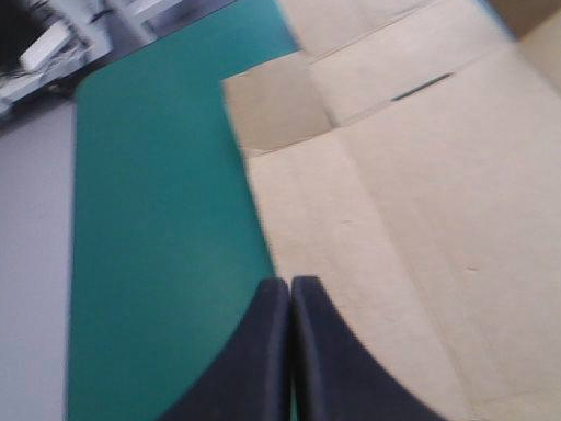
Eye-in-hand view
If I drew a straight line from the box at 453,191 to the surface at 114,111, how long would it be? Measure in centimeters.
roughly 43 centimeters
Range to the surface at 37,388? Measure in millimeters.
The camera is 1410 millimeters from the surface at 37,388.
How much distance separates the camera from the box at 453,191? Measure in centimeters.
43 centimeters.
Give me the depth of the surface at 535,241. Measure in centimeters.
I'd estimate 39 centimeters.
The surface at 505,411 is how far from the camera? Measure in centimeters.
34 centimeters.
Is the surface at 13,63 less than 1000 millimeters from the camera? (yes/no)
no
